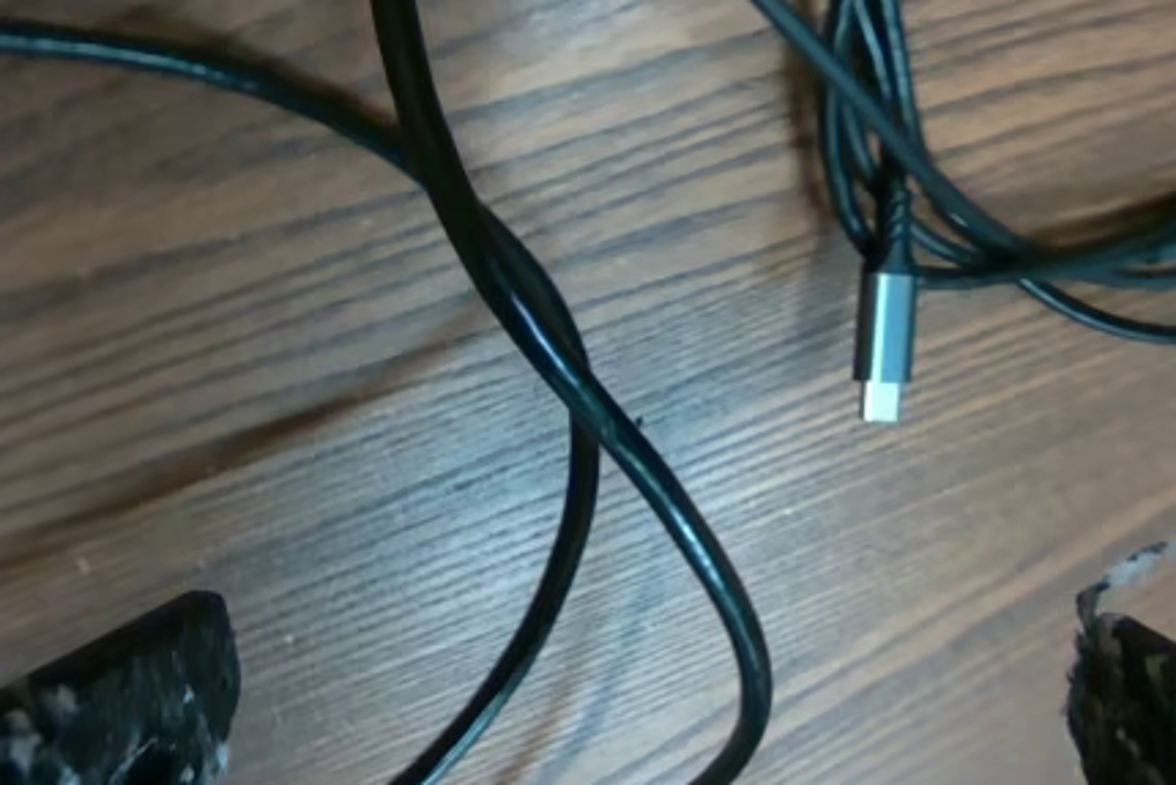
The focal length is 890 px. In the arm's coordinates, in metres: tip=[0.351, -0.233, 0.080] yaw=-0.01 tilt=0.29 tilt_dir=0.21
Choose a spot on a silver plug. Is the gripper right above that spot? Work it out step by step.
Silver plug: pixel (884, 348)
Going straight down, the gripper lands at: (536, 340)
Gap right in the image ~ 0.063 m
Gap up in the image ~ 0.001 m
Image right, in the arm's axes = (cos(yaw), sin(yaw)) = (cos(-0.01), sin(-0.01)) = (1.000, -0.010)
Image up, in the arm's axes = (-sin(yaw), cos(yaw)) = (0.010, 1.000)
Move = gap right * image right + gap up * image up = 0.063 * (1.000, -0.010) + 0.001 * (0.010, 1.000) = (0.063, 0.000) m
New position = tip + move = (0.351, -0.233) + (0.063, 0.000) = (0.414, -0.233) m
Length of the move = sqrt(0.063**2 + 0.000**2) = 0.063 m
Lined up (within 0.02 m)? 0.063 >= 0.02, so no
